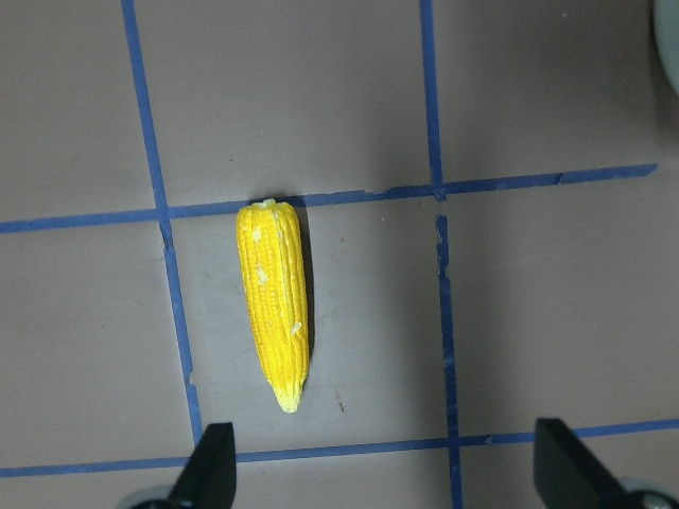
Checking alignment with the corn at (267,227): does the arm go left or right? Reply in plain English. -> Going by the photo, left.
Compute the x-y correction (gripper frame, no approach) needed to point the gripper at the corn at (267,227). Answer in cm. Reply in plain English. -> It's 6.8 centimeters left and 5.7 centimeters up in the gripper's frame.
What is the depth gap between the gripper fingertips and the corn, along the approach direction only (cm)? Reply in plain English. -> 21.4 centimeters along the approach axis.
